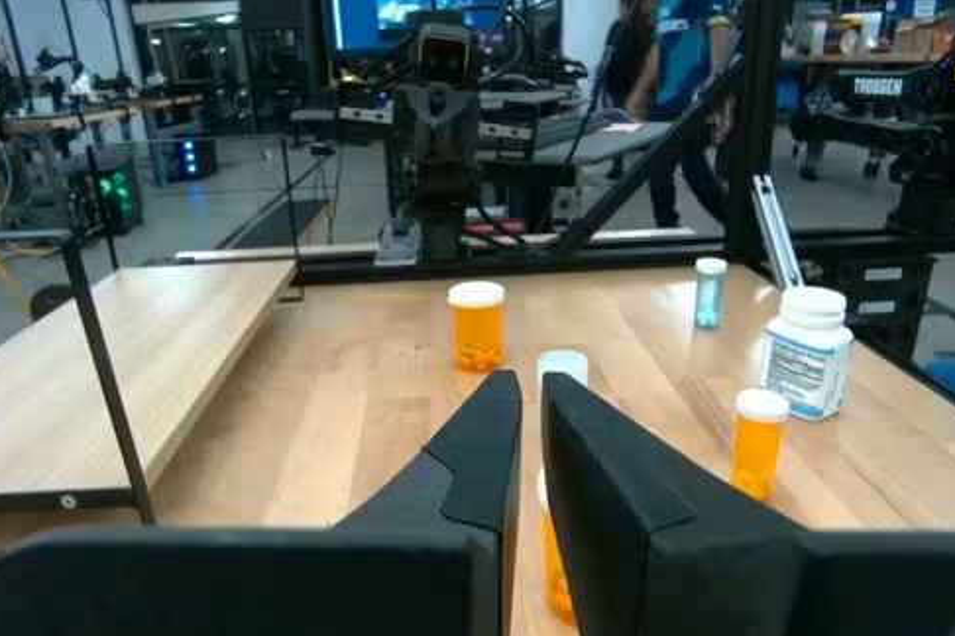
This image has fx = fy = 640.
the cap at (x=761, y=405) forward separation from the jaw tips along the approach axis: 203 millimeters
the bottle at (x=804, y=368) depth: 425 millimeters
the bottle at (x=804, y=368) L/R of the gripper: right
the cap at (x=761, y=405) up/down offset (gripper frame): down 116 millimeters
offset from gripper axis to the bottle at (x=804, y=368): right 215 millimeters; down 135 millimeters
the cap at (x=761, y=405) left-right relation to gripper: right
